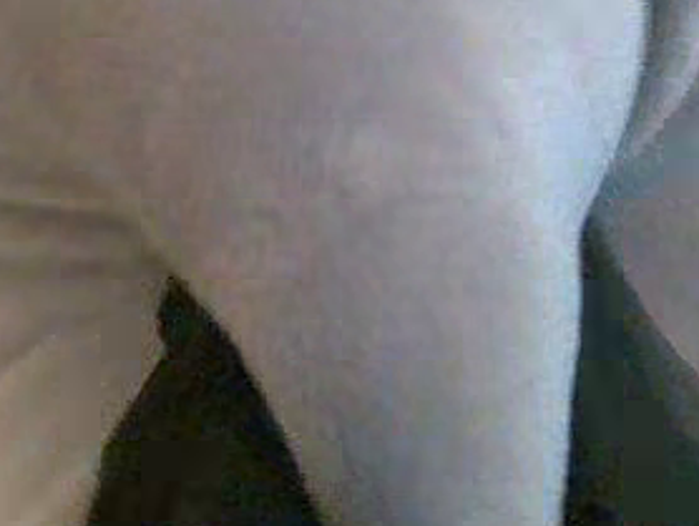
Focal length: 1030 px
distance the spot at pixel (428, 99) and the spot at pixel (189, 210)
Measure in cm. ~1.6 cm
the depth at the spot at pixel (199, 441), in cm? ~6.1 cm
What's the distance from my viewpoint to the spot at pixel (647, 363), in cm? ~6.4 cm
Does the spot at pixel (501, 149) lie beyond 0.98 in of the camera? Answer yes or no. yes
